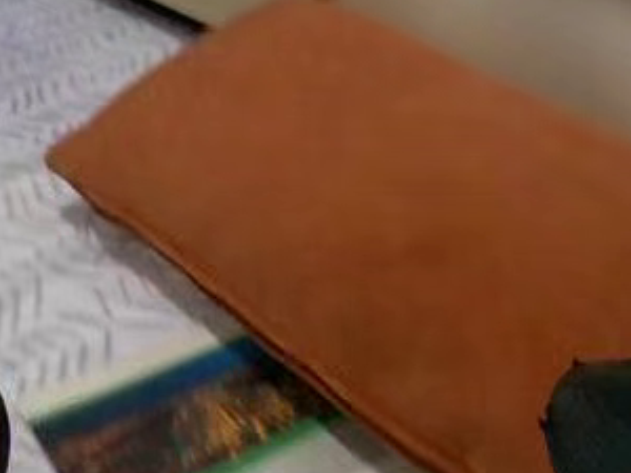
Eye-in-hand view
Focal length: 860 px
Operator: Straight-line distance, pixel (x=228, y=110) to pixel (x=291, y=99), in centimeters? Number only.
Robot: 4
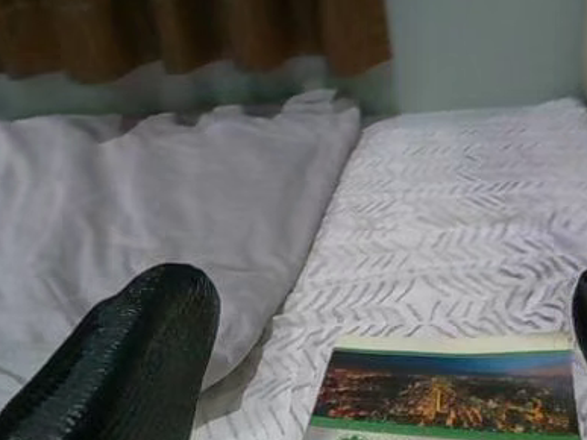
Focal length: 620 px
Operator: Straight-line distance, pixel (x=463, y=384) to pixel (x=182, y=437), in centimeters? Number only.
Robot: 43
